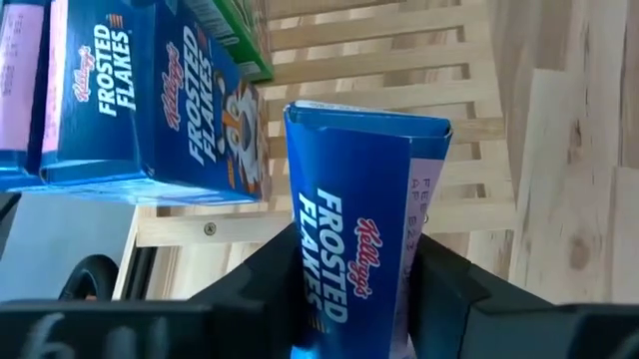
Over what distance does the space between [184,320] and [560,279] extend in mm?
405

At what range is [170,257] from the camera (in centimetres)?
39.6

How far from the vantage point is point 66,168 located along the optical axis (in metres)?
0.105

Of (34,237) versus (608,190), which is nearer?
(608,190)

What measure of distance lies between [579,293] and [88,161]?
0.423 meters

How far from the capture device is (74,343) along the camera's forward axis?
36 millimetres

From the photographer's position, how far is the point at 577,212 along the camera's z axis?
1.108 feet

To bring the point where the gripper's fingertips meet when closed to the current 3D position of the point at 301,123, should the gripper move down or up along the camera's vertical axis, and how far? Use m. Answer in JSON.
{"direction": "up", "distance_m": 0.031}

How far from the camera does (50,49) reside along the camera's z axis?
0.354 feet

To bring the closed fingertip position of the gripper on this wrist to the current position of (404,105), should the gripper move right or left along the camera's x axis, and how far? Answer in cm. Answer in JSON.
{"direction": "right", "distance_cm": 4.4}

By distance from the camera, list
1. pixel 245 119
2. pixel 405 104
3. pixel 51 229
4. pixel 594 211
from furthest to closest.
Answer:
pixel 51 229 → pixel 594 211 → pixel 405 104 → pixel 245 119

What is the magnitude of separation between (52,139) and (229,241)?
0.420 feet

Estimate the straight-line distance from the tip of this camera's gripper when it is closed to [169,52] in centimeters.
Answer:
9.2

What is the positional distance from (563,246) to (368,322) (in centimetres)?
35.4

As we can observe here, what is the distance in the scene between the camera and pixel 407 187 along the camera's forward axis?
0.067 metres

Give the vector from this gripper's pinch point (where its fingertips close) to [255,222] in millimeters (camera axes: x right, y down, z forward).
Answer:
(-54, 8, 105)

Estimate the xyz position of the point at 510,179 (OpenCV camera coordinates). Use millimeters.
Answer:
(115, -1, 195)

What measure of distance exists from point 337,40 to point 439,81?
0.244 feet

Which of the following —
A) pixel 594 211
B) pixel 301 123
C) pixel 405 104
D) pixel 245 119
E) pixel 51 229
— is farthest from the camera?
pixel 51 229

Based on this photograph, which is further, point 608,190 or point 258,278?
point 608,190

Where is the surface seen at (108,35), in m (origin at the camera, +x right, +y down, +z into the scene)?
(-0.069, -0.048, 0.103)

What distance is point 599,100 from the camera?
1.149 feet

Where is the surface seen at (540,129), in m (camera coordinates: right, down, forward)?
(0.243, -0.059, 0.355)

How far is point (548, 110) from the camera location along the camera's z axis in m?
0.357

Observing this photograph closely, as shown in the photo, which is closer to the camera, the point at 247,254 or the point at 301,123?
the point at 301,123

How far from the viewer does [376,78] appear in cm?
21.8

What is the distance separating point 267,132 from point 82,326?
18.9 cm
